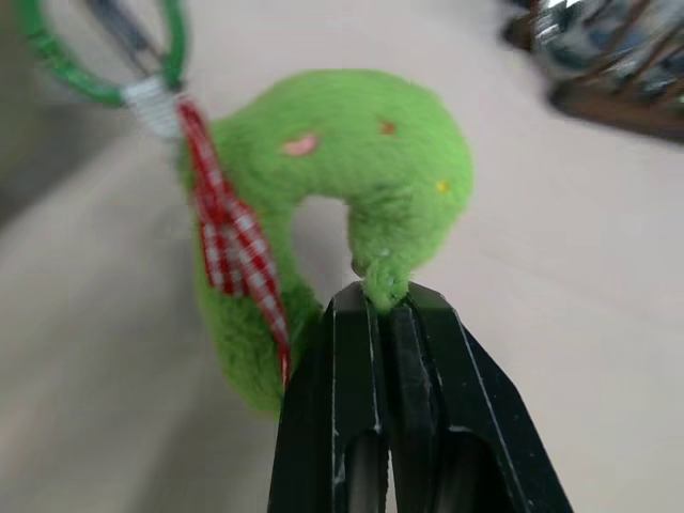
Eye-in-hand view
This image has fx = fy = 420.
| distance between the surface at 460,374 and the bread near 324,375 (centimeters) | Not found. |
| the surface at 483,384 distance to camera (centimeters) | 6.3 |
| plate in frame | NO. |
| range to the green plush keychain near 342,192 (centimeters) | 8.3 |
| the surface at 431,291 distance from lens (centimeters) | 8.4 |
